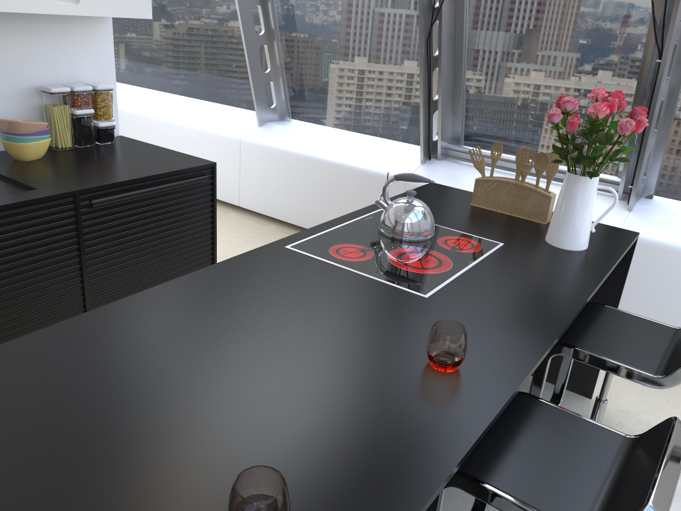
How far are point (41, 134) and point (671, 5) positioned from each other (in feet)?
10.4

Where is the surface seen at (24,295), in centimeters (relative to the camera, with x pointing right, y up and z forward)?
(-130, -17, 243)

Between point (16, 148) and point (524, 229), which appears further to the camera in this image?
point (16, 148)

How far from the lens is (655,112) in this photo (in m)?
3.06

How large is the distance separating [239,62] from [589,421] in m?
4.41

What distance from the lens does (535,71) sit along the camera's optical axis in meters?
3.60

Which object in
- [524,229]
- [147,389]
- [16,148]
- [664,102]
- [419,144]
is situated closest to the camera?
[147,389]

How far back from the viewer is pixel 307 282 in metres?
1.82

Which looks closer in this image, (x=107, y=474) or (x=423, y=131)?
(x=107, y=474)

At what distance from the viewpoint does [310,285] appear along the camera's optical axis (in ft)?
5.89

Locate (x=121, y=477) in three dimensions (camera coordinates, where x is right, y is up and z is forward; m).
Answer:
(-0.38, -0.39, 1.03)

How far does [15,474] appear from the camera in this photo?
101 centimetres

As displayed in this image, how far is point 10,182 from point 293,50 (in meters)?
2.67

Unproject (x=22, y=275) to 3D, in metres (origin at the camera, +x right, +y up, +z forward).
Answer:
(-1.29, -0.08, 2.39)

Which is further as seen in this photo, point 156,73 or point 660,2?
point 156,73

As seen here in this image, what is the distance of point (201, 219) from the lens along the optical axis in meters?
3.13

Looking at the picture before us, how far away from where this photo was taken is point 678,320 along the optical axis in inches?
126

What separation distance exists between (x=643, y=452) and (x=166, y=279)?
236 centimetres

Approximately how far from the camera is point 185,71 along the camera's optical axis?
555cm

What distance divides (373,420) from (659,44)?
9.28 ft

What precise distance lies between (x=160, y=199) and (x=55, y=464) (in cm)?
196

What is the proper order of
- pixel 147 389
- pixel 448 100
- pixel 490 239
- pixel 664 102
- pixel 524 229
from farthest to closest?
pixel 448 100 → pixel 664 102 → pixel 524 229 → pixel 490 239 → pixel 147 389

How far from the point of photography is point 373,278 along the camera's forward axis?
1877mm
